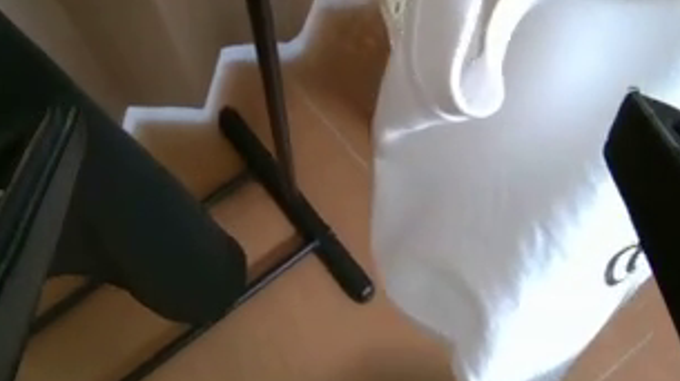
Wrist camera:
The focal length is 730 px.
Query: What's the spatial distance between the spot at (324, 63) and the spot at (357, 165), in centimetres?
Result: Roughly 22.2 centimetres.
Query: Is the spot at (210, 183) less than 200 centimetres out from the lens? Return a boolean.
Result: true
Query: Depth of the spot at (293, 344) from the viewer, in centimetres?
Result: 115.8 centimetres, roughly.
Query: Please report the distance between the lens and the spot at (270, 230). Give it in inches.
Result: Depth: 48.1 inches.
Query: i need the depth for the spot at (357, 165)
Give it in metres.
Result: 1.265 metres from the camera.
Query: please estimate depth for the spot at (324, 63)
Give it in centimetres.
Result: Somewhere near 135.1 centimetres.
